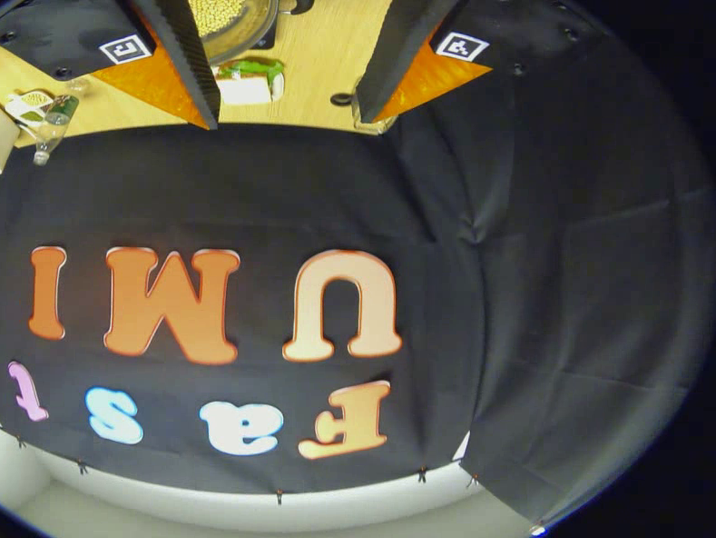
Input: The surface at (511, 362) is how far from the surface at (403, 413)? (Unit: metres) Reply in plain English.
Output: My estimate is 0.376 m.
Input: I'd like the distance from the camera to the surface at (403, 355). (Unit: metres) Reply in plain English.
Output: Depth: 0.824 m.
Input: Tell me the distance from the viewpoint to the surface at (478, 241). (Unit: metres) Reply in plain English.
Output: 0.796 m.
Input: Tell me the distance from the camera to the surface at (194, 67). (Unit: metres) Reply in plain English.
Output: That's 0.066 m.
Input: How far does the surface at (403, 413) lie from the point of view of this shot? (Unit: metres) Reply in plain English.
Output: Its depth is about 0.818 m.
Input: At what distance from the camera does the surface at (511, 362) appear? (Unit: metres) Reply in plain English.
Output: That's 0.714 m.
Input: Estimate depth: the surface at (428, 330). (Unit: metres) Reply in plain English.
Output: 0.858 m or so.
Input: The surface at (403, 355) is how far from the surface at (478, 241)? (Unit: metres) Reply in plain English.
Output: Close to 0.432 m.
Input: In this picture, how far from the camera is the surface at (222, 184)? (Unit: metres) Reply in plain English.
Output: 0.643 m or so.
